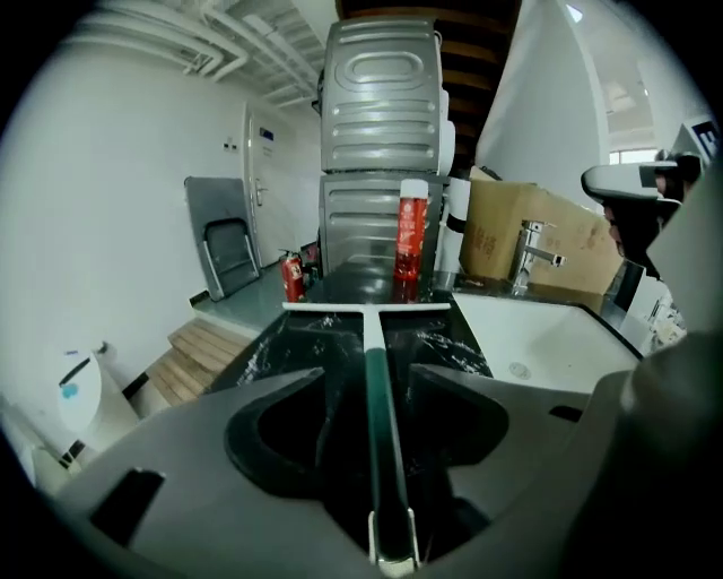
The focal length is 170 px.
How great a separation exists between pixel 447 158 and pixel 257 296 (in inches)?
66.28

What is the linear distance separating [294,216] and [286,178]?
584 mm

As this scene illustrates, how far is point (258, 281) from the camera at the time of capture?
1.699 metres

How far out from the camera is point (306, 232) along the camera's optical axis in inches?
110.53

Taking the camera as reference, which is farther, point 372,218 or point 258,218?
point 258,218

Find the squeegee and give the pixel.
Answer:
[375, 339]

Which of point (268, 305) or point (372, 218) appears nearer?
point (372, 218)

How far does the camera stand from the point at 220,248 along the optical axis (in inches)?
48.29

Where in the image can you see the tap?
(531, 253)

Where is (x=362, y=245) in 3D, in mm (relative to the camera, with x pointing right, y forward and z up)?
(-7, 721, 179)

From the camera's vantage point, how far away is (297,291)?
105.0 cm

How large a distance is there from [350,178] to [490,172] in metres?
1.074

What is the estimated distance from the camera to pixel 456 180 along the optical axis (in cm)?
102.3

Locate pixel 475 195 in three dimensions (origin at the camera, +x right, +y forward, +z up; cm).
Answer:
(49.3, 62.3, 40.9)

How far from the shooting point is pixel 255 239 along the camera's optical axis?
1745 millimetres

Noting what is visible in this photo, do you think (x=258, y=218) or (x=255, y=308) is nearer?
(x=255, y=308)

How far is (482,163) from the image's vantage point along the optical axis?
1506 millimetres

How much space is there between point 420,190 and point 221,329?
1.461m

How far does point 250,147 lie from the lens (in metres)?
1.372
